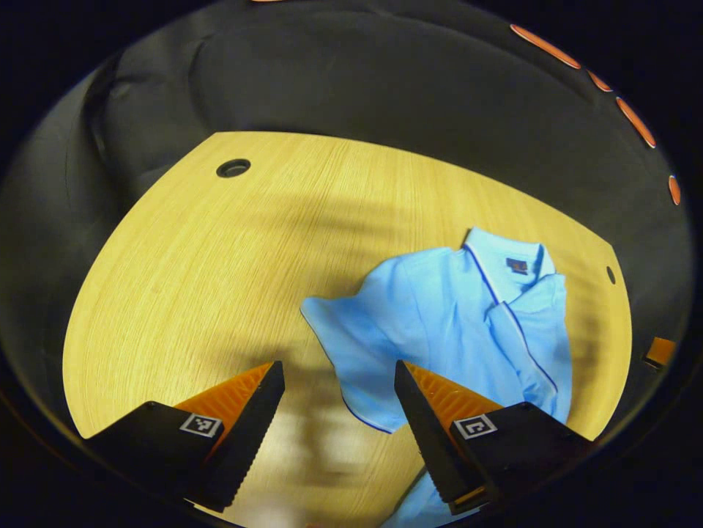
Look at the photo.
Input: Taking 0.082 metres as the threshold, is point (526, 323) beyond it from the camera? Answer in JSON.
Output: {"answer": true}
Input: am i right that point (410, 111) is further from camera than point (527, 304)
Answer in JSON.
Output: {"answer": true}
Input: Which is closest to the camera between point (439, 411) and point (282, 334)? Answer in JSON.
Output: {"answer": "point (439, 411)"}
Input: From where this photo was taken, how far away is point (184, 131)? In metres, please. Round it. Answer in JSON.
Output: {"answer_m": 0.32}
